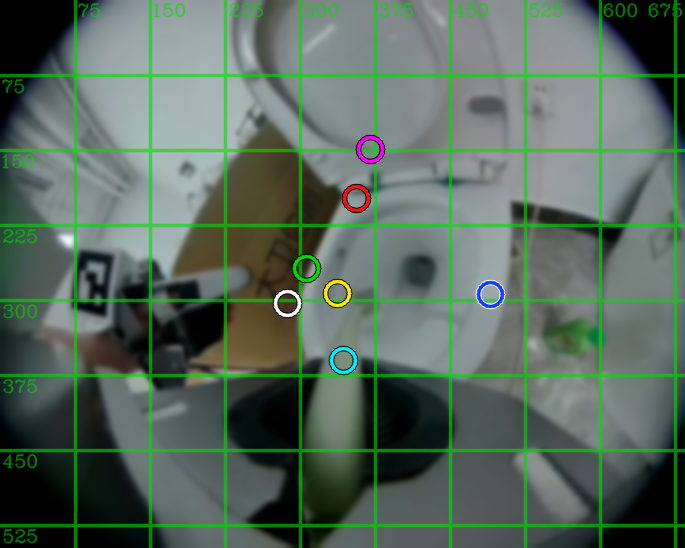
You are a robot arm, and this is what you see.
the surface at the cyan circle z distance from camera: 9.7 centimeters
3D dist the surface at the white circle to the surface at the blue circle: 46.2 centimeters
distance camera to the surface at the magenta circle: 23.6 centimeters
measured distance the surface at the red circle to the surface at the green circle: 24.7 centimeters
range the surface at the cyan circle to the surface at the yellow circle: 29.2 centimeters
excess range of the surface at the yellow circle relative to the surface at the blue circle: 23.8 centimeters
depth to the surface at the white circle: 46.0 centimeters
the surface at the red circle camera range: 36.1 centimeters
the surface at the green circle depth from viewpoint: 48.3 centimeters
